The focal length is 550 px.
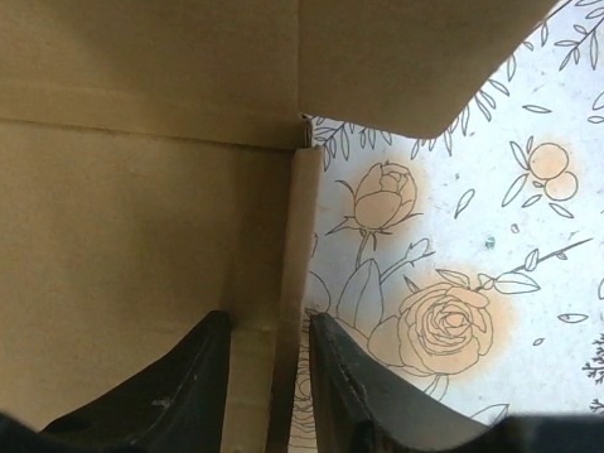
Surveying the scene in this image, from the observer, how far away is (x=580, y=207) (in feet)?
0.49

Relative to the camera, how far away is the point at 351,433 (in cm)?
7.3

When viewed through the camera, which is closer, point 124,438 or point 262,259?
point 124,438

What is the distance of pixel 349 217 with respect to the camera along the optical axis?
15.2 cm

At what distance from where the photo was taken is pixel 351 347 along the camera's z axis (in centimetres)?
11.4

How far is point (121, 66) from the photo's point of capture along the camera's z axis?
0.382ft

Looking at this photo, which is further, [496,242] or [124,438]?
[496,242]

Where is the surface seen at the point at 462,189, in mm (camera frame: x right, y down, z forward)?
(43, -10, 151)

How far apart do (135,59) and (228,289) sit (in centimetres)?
6.5

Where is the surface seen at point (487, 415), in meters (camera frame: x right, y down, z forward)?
(0.052, 0.053, 0.154)

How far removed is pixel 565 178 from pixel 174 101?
10.4cm

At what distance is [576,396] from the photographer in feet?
0.50

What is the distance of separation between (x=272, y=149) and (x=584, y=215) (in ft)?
0.28

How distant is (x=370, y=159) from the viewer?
0.15 metres

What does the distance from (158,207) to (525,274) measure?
0.336 ft

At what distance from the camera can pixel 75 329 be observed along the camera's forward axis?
0.497ft

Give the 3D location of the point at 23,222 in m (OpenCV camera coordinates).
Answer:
(-0.079, -0.001, 0.150)

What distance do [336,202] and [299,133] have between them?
2.2 cm

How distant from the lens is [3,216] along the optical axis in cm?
15.0

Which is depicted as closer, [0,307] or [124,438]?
[124,438]

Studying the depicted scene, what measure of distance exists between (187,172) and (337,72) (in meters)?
0.06
